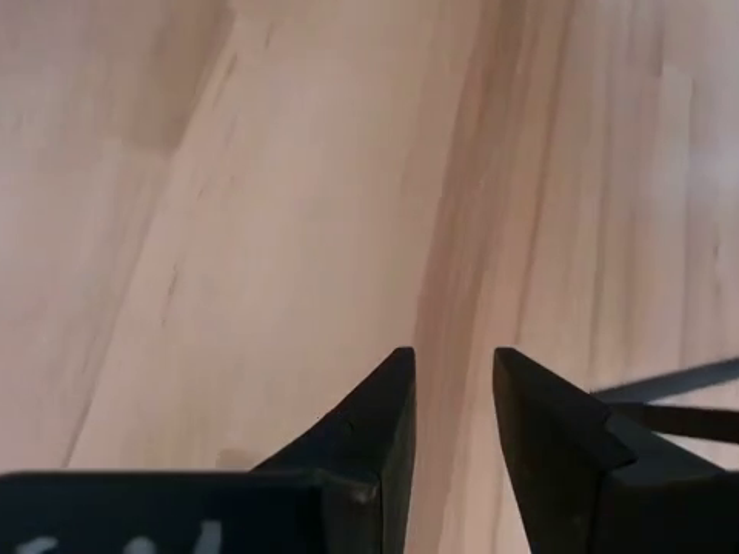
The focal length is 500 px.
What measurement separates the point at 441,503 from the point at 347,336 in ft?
0.260

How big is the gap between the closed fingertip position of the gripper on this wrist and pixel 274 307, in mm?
111

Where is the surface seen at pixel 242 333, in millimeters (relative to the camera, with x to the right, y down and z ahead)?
(-48, 22, 198)

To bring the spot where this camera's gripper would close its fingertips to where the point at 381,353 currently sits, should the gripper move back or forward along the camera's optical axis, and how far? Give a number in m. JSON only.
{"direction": "forward", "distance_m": 0.101}

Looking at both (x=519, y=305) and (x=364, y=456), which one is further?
(x=519, y=305)

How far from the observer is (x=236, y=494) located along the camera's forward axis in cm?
3.5

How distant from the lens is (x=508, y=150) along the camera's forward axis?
9.50 inches

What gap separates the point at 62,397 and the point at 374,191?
5.49 inches

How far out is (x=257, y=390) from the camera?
195 mm

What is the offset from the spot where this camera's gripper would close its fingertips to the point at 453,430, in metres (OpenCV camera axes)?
(0.015, 0.045, 0.102)

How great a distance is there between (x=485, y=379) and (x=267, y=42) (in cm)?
17.6

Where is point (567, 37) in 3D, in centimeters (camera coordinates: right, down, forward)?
(10.8, -13.1, 26.4)

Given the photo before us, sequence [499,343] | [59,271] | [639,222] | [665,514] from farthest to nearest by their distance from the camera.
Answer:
1. [639,222]
2. [499,343]
3. [59,271]
4. [665,514]

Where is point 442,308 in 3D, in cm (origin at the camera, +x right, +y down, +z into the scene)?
(3.3, 1.4, 21.8)

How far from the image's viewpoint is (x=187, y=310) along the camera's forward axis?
19.5 cm

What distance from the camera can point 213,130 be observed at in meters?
0.210

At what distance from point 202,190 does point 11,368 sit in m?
0.089

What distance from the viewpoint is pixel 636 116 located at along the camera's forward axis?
26.5 centimetres

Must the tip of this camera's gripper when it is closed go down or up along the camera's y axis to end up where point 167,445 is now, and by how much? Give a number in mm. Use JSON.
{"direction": "down", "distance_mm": 41}

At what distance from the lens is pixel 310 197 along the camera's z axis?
0.701 ft

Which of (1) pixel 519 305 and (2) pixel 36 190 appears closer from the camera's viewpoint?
(2) pixel 36 190

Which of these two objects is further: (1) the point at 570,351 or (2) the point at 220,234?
(1) the point at 570,351

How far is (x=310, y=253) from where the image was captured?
0.687 ft

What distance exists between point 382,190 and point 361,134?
0.027 metres

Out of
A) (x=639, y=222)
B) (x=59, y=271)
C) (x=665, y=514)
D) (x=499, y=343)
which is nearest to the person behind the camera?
(x=665, y=514)

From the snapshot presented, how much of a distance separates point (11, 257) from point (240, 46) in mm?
120

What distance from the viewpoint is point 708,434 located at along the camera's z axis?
0.489 ft
